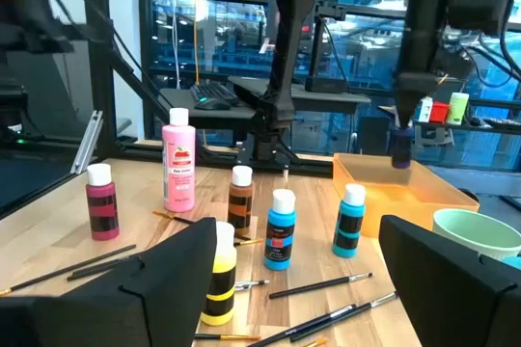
**In image pixel coordinates, with x growing rightward, does the tall pink bottle near <178, 133> have a smaller x value than the small paint bottle near <282, 215>?**
yes

**Which way, left or right, would I slide the gripper in a photo edit to move it away from the yellow bottle near <217, 312>?**
right

**To grab the tall pink bottle near <178, 133> from the side while staying clear of the small paint bottle near <282, 215>, approach from its left or right side, camera's view?**
left

**In a nearest-first ordering of the tall pink bottle near <178, 133> and the yellow bottle near <217, 312> by distance from the camera, would placing the yellow bottle near <217, 312> first be correct or wrong?**
correct

